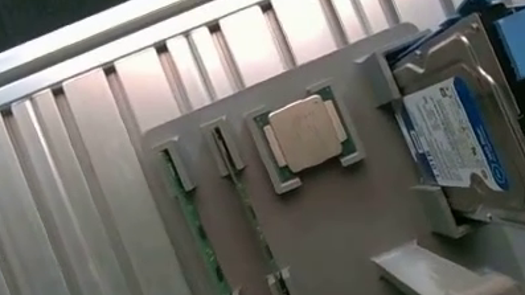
will need to grip the square silver processor at (304, 131), how wide is it
[m] Return JSON.
=> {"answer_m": 0.049}
For the square silver processor at (304, 131) and the hard drive at (492, 134), which is farther from the camera? Return JSON.
=> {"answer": "square silver processor"}
Between the square silver processor at (304, 131) and the hard drive at (492, 134), what's the distance? [m] Return JSON.
=> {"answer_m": 0.130}
